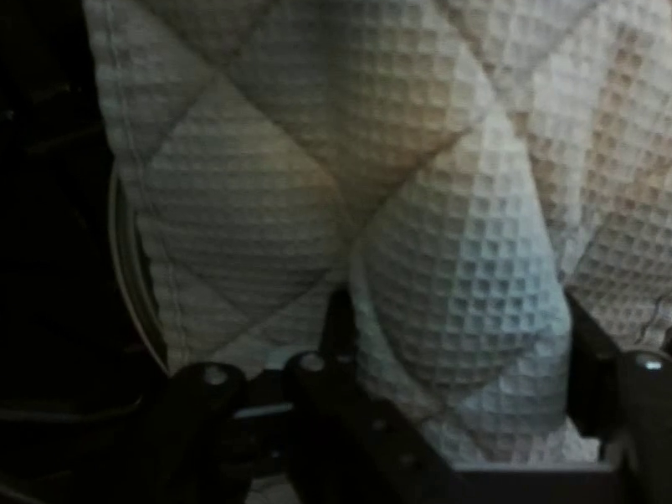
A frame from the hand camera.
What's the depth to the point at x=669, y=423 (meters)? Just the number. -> 0.098
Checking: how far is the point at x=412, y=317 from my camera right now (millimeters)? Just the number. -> 141
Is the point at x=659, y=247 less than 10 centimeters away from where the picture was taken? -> No
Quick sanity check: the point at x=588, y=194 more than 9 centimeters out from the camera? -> Yes
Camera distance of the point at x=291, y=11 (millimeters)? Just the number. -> 133
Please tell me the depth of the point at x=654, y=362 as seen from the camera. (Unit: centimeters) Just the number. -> 12.4
